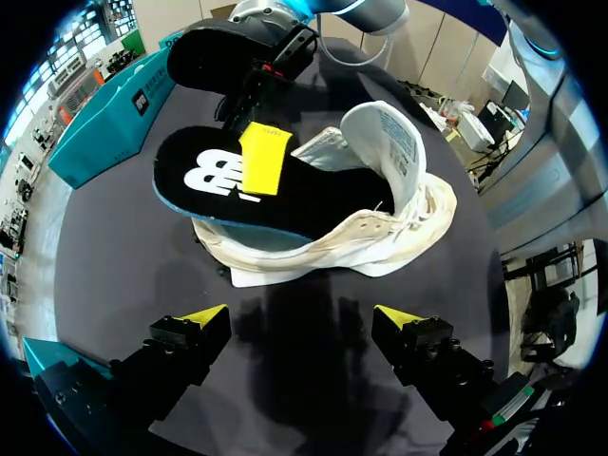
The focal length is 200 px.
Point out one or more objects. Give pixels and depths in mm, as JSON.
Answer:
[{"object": "shoe", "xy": [380, 229], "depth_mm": 130}]

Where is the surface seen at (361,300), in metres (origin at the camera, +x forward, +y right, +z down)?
(0.206, 0.065, 0.075)

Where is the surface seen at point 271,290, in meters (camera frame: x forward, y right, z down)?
(0.209, -0.033, 0.062)

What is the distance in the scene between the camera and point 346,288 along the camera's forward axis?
0.211 metres

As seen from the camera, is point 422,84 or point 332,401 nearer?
point 332,401

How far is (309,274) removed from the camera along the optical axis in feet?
0.708

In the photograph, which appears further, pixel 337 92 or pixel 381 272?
pixel 337 92

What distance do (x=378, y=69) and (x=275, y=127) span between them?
1.952 ft

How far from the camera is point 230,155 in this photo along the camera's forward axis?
105 millimetres

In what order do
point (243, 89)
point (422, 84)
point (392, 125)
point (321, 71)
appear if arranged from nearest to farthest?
1. point (392, 125)
2. point (243, 89)
3. point (321, 71)
4. point (422, 84)

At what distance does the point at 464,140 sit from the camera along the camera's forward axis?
4.705 feet

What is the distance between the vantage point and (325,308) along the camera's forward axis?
203 millimetres

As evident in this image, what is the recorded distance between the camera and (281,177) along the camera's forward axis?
0.123 meters

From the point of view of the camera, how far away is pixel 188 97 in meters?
0.356

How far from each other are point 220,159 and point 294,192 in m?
0.050

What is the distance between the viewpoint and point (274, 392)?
16.6 cm

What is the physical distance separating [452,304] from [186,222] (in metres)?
0.372
